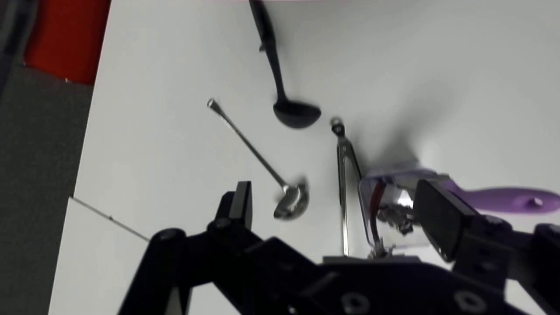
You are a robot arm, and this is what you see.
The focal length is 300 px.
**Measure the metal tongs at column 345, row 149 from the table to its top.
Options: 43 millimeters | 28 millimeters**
28 millimeters

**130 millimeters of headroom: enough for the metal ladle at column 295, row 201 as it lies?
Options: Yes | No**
Yes

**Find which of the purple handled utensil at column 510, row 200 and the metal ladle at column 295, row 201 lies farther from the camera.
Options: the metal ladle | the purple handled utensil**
the metal ladle

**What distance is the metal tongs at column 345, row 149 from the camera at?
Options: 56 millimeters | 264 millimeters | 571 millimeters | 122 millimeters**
571 millimeters

